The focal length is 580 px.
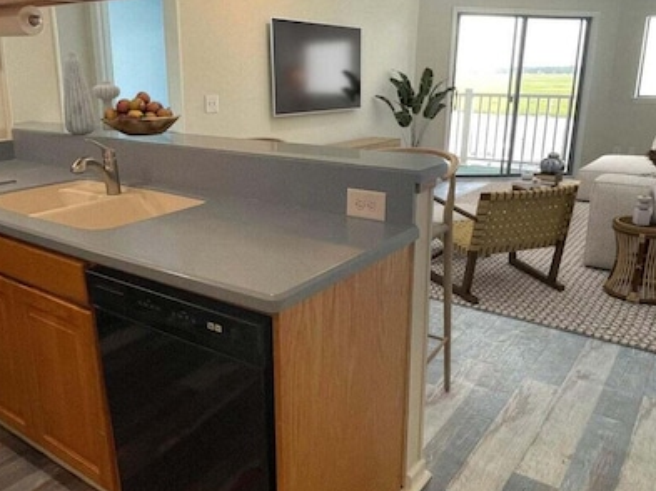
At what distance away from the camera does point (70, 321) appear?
1.60m

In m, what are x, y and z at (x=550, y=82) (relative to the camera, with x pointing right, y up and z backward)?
(2.82, 2.08, -7.50)

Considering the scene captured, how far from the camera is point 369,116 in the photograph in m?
6.33

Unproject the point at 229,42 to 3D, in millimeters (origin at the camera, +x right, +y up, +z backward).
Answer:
(-727, 1487, -4163)

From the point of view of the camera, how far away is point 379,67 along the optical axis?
248 inches

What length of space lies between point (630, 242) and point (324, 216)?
2616 millimetres

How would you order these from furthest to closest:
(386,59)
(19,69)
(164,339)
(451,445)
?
(386,59) > (19,69) > (451,445) > (164,339)

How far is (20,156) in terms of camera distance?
2.72m

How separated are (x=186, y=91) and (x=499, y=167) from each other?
16.8 ft

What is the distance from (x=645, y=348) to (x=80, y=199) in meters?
2.74

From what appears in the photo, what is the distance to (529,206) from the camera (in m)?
3.43

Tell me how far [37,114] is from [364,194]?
203cm

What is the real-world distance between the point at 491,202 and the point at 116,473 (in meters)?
2.42

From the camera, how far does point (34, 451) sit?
2.06m

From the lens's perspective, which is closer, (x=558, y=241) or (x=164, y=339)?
(x=164, y=339)

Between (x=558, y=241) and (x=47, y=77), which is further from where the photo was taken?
(x=558, y=241)

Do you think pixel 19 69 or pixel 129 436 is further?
pixel 19 69

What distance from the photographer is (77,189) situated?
7.42 feet

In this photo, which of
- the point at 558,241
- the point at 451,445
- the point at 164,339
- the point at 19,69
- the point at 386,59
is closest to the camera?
the point at 164,339

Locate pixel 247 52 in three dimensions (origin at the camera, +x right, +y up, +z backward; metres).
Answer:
(-0.62, 1.48, -4.36)

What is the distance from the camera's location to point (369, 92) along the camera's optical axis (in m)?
6.24

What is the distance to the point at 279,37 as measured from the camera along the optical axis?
461cm

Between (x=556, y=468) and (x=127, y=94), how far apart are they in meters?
3.56
